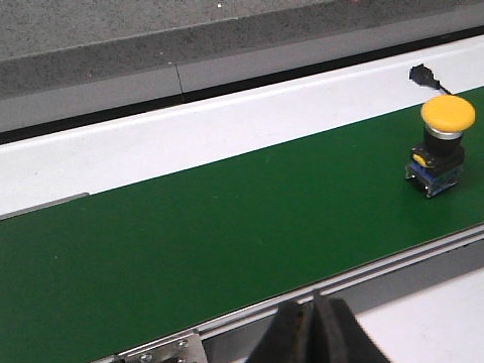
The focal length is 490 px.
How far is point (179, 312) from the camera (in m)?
0.34
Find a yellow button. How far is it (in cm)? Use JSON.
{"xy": [448, 113], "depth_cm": 34.6}
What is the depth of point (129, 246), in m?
0.38
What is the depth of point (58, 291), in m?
0.35
